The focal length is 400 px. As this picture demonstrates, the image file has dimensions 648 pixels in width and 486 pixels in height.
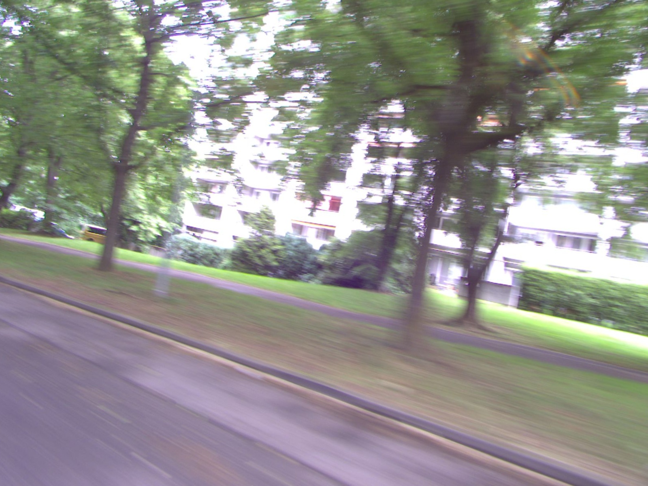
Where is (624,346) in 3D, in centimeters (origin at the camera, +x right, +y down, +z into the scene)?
(1014, 334, 1286)

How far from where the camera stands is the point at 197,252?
32106 mm

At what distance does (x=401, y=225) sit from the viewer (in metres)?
21.0

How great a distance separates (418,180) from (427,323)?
42.2 ft

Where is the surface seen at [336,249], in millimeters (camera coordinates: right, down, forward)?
(786, 389, 24546)

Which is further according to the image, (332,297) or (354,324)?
(332,297)

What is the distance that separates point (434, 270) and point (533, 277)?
1859 centimetres

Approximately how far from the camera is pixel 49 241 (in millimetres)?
24112

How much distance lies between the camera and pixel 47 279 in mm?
9134

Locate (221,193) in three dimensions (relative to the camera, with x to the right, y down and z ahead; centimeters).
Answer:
(-1130, -527, 4493)

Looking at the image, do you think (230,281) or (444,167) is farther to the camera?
(230,281)

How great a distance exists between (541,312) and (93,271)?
21665 millimetres

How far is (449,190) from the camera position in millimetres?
6277

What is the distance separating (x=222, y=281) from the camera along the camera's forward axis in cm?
1623

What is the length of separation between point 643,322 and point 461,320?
12.9 meters

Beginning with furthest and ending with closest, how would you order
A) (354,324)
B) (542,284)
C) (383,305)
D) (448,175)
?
(542,284) > (383,305) > (354,324) > (448,175)

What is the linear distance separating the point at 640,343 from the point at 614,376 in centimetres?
922

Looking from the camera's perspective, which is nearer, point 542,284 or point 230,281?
point 230,281

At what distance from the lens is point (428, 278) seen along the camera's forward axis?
623cm

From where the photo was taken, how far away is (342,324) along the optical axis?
910 centimetres

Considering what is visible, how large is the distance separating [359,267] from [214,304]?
13150 millimetres

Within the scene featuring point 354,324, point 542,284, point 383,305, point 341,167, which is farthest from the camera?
point 542,284

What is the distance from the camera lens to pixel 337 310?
13.1 m
